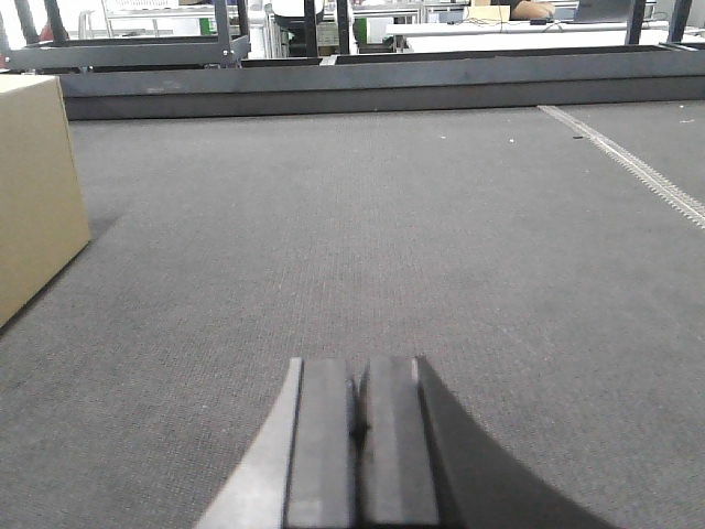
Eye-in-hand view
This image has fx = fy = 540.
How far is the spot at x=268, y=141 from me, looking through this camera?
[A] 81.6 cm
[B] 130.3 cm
A
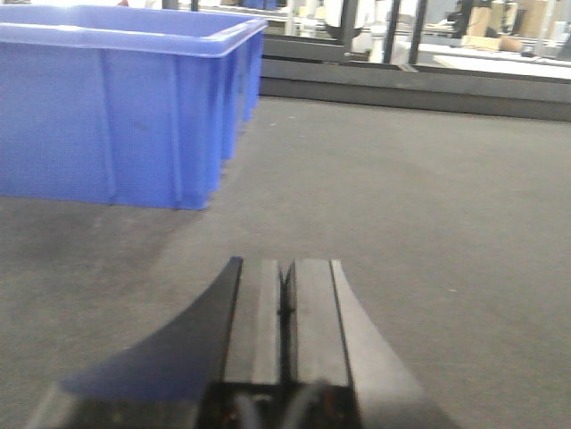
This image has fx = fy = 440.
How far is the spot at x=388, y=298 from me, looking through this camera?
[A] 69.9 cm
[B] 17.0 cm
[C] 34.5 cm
C
